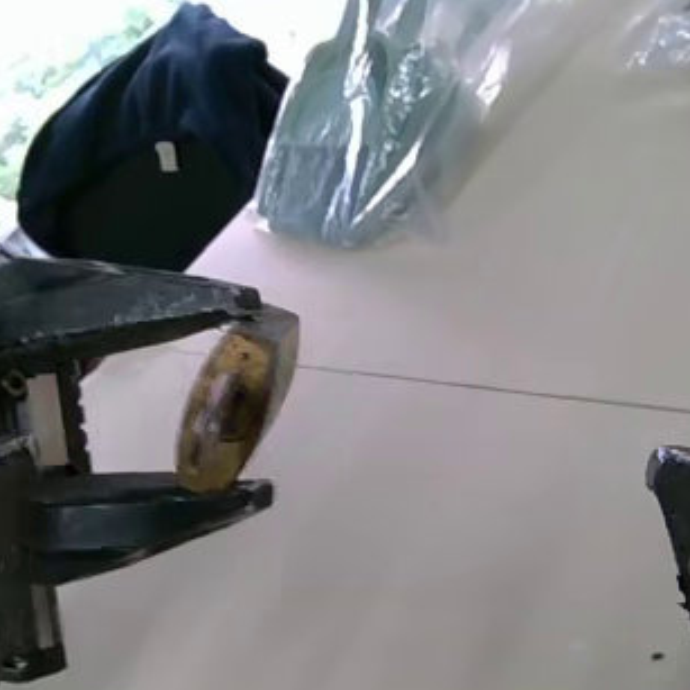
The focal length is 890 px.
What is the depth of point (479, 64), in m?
0.50
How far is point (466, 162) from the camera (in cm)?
51.2
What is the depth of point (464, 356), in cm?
38.9
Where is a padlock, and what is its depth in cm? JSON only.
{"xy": [232, 403], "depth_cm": 12.7}
